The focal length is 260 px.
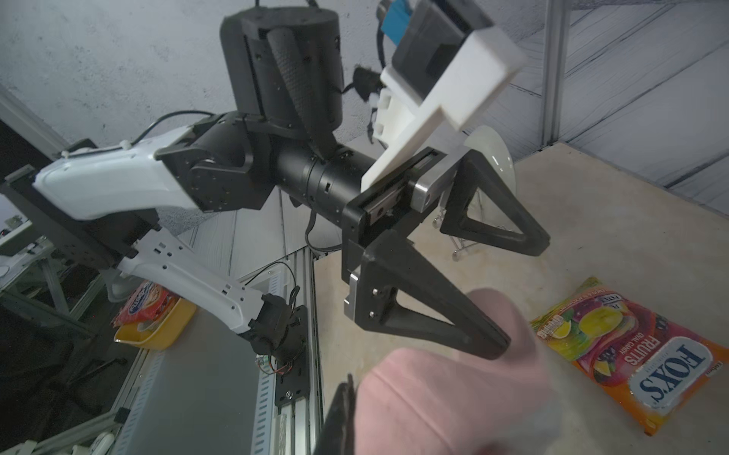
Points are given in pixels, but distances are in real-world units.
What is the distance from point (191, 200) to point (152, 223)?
16.9 centimetres

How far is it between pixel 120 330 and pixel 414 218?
94.3 centimetres

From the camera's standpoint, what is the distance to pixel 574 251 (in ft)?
1.450

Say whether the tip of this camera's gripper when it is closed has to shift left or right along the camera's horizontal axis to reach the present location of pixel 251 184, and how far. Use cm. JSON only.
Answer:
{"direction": "left", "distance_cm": 8.0}

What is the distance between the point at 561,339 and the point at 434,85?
386 mm

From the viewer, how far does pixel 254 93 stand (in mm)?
160

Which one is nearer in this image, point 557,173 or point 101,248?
point 101,248

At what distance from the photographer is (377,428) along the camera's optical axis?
0.073 m

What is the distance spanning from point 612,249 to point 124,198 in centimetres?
66.8

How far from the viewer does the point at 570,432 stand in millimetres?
306

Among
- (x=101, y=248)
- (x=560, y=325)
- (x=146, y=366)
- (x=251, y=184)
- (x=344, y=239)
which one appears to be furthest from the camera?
(x=146, y=366)

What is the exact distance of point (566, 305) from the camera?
0.374 metres

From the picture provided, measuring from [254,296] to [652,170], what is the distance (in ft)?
2.460

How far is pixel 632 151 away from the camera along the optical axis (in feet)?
1.604

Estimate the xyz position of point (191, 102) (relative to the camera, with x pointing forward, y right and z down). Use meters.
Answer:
(0.513, -0.338, -0.263)

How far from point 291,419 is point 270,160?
43.3cm

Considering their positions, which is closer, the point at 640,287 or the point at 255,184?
the point at 255,184

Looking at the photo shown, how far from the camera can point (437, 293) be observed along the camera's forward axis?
0.117 meters

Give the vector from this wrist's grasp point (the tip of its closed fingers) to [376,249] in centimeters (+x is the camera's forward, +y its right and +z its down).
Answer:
(2.3, 0.7, -4.8)

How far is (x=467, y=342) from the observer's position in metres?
0.125

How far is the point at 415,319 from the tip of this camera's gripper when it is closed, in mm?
55

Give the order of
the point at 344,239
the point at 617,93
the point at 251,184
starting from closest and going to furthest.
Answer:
the point at 344,239
the point at 251,184
the point at 617,93

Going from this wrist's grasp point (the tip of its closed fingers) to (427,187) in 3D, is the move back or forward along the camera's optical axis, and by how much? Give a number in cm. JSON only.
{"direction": "forward", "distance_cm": 5.0}

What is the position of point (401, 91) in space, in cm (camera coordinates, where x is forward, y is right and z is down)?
(13.0, 2.1, -7.2)

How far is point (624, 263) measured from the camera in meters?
0.399

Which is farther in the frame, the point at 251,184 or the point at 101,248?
the point at 101,248

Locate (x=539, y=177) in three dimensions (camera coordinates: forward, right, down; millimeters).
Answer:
(576, 408, -137)
